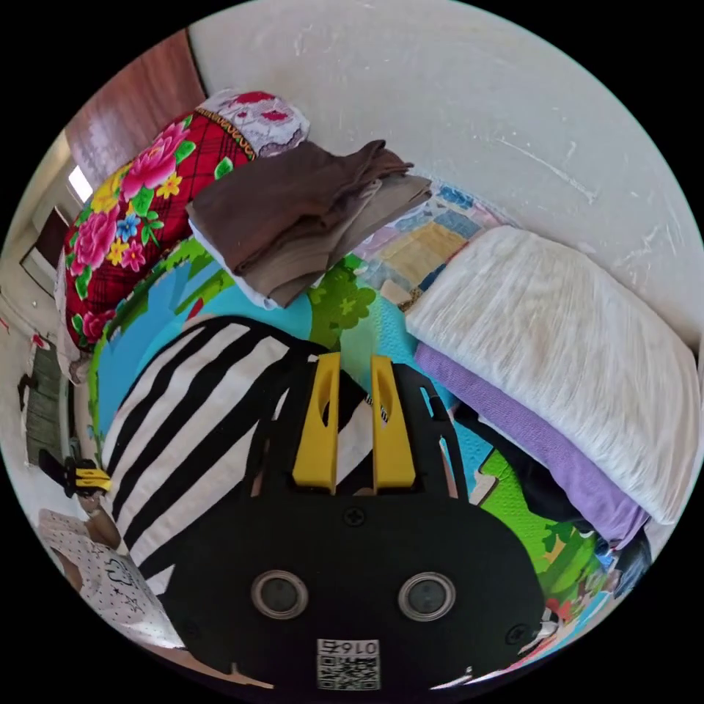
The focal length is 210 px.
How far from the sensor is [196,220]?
1.074 feet

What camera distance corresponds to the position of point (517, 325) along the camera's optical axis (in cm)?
14.4

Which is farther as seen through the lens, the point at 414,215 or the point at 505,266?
the point at 414,215

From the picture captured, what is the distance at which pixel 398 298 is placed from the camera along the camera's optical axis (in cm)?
26.3

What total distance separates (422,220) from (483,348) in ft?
1.034

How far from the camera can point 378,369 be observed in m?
0.104

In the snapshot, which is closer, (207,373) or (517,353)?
(517,353)

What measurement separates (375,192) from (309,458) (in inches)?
13.88

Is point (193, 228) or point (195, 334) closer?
point (195, 334)

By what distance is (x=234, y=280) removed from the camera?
0.310 metres

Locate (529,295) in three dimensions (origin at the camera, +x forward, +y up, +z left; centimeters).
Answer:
(15.2, 6.0, -17.1)

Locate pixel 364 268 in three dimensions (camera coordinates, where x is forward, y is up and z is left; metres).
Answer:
(0.288, 0.133, -0.017)

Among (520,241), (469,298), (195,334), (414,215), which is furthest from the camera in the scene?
(414,215)

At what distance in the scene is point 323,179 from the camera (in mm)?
227

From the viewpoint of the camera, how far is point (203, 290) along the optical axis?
12.36 inches

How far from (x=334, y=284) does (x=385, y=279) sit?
2.83 inches

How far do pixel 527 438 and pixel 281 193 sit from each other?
408 mm

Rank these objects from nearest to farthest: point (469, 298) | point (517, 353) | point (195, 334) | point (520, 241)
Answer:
point (517, 353) < point (469, 298) < point (520, 241) < point (195, 334)

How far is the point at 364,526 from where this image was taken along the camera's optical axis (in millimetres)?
42

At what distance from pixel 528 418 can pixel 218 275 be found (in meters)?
0.491

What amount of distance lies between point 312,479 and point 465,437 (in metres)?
0.199

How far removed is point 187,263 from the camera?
1.161ft

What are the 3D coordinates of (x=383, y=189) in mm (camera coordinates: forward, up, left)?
(271, 275, -49)
